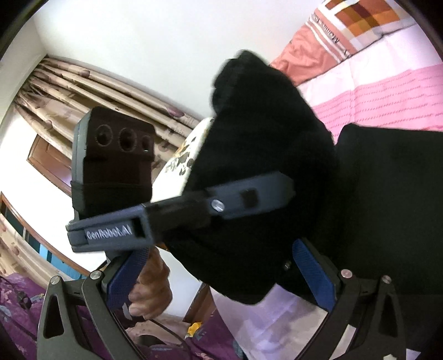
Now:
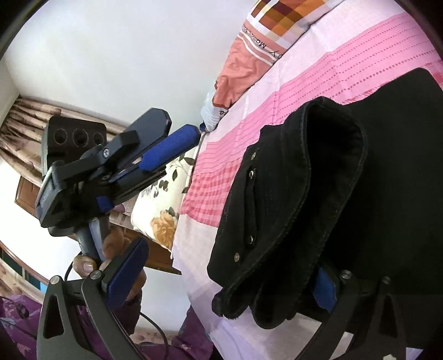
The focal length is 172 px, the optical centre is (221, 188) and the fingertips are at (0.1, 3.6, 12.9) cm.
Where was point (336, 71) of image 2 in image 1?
[423, 92]
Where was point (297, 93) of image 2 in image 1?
[379, 100]
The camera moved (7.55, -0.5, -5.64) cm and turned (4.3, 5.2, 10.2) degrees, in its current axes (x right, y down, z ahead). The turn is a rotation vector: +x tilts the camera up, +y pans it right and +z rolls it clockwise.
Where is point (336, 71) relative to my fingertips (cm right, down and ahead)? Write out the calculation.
Match in image 1: (423, 92)
Lens distortion: too large to triangulate
Estimated depth: about 15.5 cm
Right of the camera: about 16.3 cm
Down from the camera: about -16.5 cm
From the fingertips = (right, down, depth) - fingertips = (16.3, -16.5, 15.5) - (0.1, 3.6, 12.9) = (16.2, -20.1, 2.6) cm
Between the fingers? no
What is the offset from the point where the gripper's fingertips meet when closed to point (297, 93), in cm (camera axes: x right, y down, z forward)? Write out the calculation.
Match in image 1: (379, 100)
Lens distortion: too large to triangulate
Estimated depth: about 23.7 cm
Right of the camera: about 13.0 cm
Down from the camera: about -16.1 cm
From the fingertips = (right, down, depth) - fingertips = (13.0, -16.1, 23.7) - (0.1, 3.6, 12.9) = (12.9, -19.7, 10.8) cm
Between the fingers? no
